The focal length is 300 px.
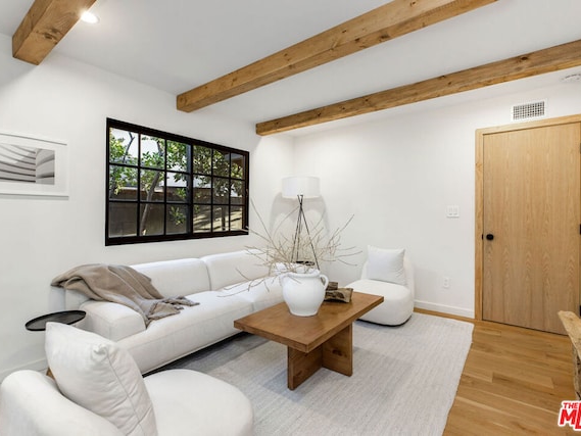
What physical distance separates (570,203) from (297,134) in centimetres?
342

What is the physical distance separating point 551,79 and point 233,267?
367 centimetres

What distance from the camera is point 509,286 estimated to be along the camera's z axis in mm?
3346

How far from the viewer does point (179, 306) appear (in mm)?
2500

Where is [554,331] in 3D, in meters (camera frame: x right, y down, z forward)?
(2.64, 1.13, 3.13)

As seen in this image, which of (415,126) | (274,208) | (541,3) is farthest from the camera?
(274,208)

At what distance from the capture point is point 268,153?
4553 millimetres

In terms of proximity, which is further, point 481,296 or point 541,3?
point 481,296

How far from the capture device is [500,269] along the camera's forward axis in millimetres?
3387

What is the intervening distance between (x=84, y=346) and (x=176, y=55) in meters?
2.29

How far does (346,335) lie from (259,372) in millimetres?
719

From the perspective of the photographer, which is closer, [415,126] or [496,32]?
[496,32]

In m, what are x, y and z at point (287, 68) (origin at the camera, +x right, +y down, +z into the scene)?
(-0.03, -1.16, 2.36)

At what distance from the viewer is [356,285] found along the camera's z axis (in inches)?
139

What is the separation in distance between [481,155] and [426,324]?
1969 mm

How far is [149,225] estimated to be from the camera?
3.07 metres

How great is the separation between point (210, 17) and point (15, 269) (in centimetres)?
229

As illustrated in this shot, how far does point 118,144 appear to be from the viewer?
2849mm

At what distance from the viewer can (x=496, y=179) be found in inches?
134

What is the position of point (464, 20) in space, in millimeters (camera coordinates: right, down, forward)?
(1148, -1308, 2057)

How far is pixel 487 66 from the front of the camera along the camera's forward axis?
264 cm

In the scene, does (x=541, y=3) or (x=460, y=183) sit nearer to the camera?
(x=541, y=3)

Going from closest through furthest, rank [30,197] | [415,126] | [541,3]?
1. [541,3]
2. [30,197]
3. [415,126]
